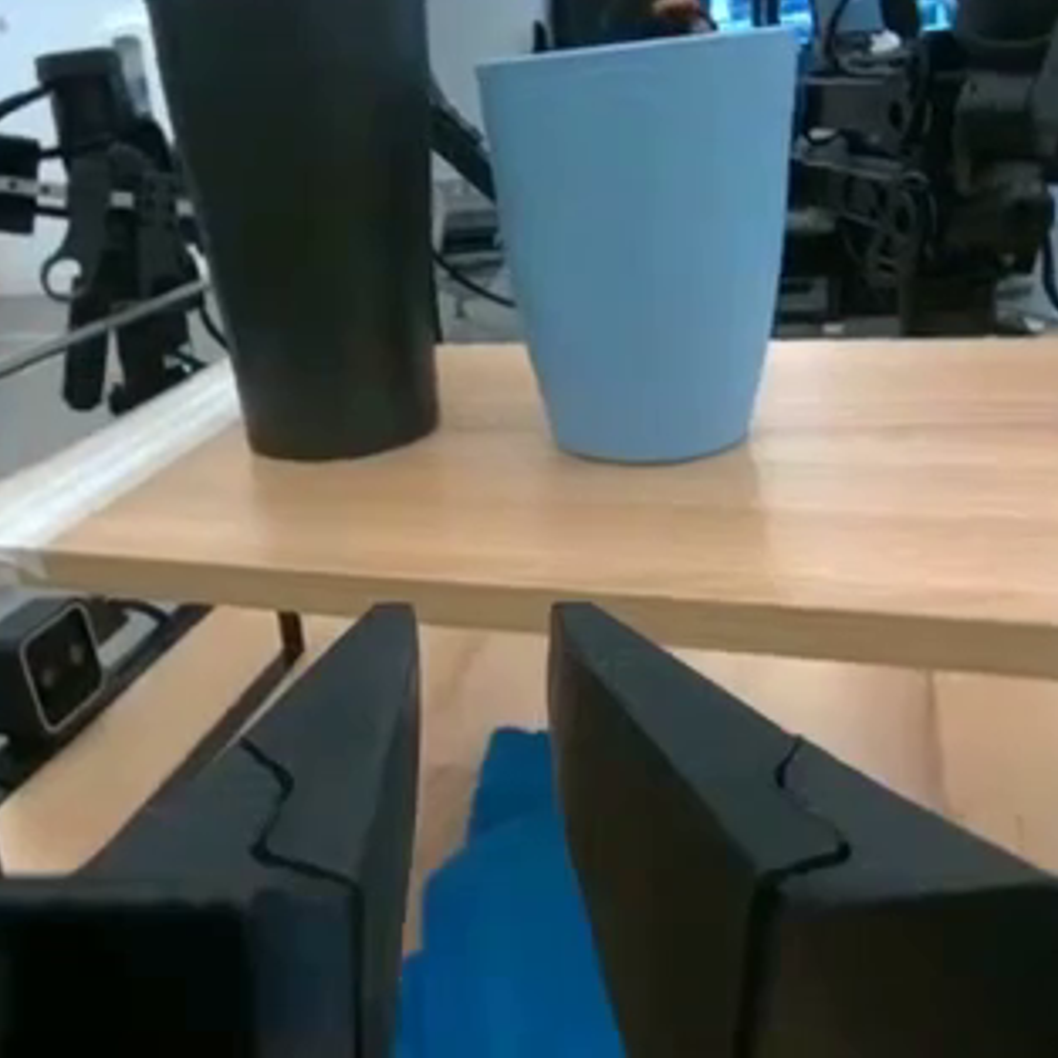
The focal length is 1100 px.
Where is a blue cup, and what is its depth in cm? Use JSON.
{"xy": [640, 130], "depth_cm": 24.2}
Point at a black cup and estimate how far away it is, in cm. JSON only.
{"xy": [292, 62], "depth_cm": 26.7}
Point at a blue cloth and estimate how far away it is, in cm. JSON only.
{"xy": [505, 988], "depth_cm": 28.7}
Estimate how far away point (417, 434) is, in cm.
31.7
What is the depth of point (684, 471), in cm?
27.2
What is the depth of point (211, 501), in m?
0.29
